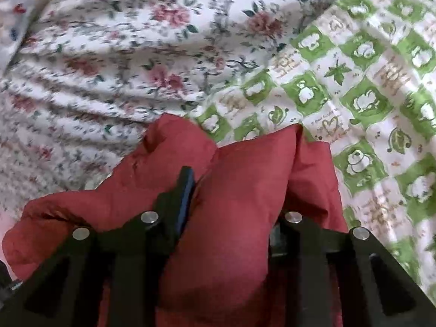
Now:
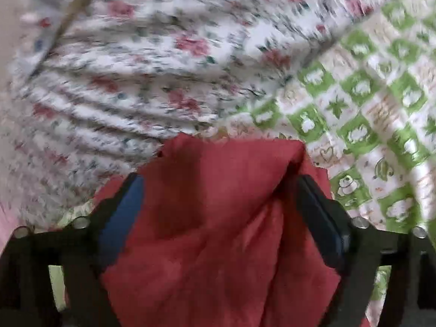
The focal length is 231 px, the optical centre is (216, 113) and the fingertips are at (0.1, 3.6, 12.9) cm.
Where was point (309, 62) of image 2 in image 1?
[303, 28]
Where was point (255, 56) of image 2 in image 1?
[241, 21]
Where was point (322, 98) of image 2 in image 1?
[320, 63]
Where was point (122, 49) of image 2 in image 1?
[98, 27]
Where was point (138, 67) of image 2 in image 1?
[114, 43]
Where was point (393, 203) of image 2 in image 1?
[414, 180]
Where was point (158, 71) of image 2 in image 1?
[135, 45]
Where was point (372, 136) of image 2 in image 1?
[382, 102]
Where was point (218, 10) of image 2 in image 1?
out of view
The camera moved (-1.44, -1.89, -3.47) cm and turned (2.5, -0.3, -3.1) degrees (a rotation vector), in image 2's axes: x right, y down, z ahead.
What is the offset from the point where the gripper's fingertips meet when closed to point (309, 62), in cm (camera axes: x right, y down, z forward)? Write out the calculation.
Match in image 1: (303, 28)
Lens distortion: too large to triangulate
Depth by eye ≈ 29.7 cm
Right of the camera ≈ 12.9 cm
Down from the camera ≈ -7.1 cm
From the fingertips = (right, down, depth) - fingertips = (12.9, -7.1, 29.7) - (0.1, 3.6, 12.9) = (12.8, -10.7, 16.8) cm
Between the fingers? no
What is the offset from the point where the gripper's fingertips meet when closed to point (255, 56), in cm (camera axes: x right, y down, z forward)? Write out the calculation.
Match in image 1: (241, 21)
Lens distortion: too large to triangulate
Depth by eye ≈ 28.3 cm
Right of the camera ≈ 4.9 cm
Down from the camera ≈ -7.2 cm
From the fingertips = (right, down, depth) - fingertips = (4.9, -7.2, 28.3) - (0.1, 3.6, 12.9) = (4.8, -10.8, 15.4) cm
Between the fingers? no
